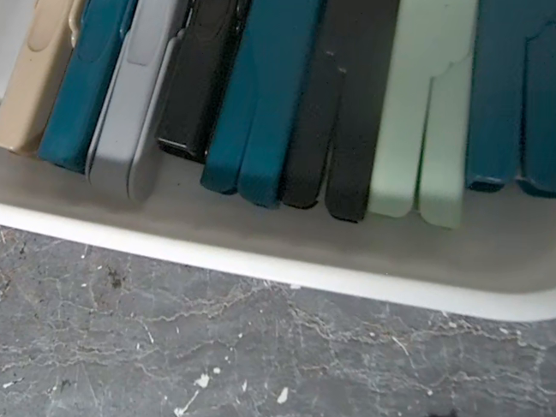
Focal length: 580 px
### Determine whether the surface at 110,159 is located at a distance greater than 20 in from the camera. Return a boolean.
False

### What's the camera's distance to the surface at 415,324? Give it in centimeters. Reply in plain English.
The depth of the surface at 415,324 is 27.1 cm.

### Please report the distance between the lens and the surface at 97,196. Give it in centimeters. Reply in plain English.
The range from the camera to the surface at 97,196 is 27.6 cm.

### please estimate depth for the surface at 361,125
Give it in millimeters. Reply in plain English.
From the lens, the surface at 361,125 is about 249 mm away.

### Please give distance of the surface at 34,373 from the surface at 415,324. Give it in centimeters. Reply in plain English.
distance from the surface at 34,373 to the surface at 415,324 is roughly 18.3 cm

